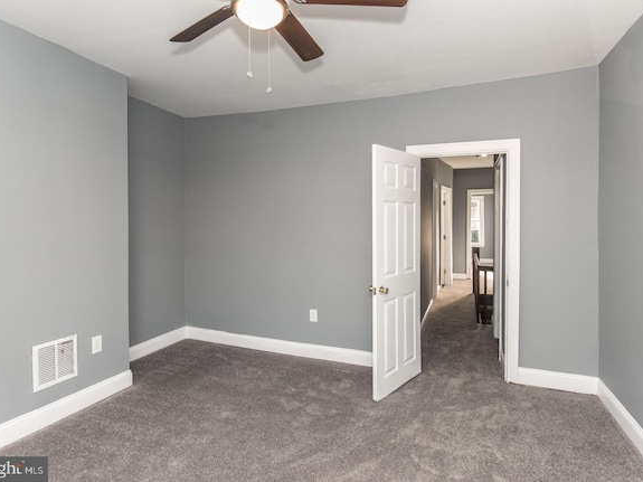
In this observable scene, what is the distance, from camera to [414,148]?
353 centimetres

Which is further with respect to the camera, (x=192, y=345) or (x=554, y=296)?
(x=192, y=345)

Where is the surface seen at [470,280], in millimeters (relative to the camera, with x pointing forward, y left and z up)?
(8799, -3351, -880)

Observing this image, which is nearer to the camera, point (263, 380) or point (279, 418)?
point (279, 418)

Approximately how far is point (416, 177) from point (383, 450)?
2206mm

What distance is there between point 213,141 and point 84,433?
9.90 feet

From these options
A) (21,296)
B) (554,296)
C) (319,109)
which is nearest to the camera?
(21,296)

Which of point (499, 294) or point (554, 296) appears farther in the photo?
point (499, 294)

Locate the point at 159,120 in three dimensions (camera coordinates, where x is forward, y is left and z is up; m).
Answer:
(4.16, 1.70, 1.27)

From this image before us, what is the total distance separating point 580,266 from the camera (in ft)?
10.1

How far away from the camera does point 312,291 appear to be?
4.03m

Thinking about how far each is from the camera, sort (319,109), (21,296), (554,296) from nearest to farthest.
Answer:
(21,296), (554,296), (319,109)

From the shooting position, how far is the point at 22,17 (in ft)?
7.63

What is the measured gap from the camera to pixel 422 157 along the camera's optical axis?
142 inches

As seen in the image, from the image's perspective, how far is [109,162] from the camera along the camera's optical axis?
122 inches

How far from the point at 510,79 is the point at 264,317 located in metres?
3.22

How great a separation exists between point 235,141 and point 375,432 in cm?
320

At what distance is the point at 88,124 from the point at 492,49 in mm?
2931

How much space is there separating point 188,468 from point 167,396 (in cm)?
102

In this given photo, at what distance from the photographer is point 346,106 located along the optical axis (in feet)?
12.5

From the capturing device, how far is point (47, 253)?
266cm

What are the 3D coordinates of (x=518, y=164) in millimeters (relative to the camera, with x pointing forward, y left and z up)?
(3201, -1616, 624)

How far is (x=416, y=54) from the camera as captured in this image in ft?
9.01
